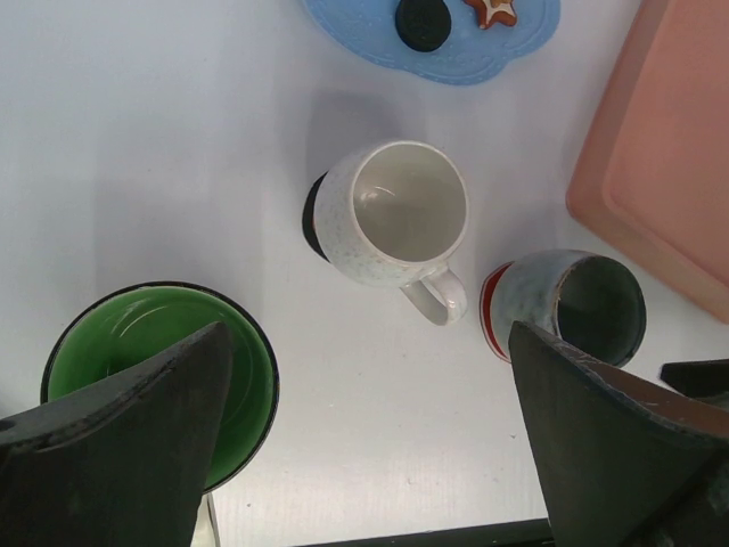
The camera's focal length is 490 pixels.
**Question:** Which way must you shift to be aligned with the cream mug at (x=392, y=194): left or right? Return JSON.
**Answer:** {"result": "right"}

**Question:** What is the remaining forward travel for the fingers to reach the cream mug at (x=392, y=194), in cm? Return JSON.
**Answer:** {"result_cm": 19.3}

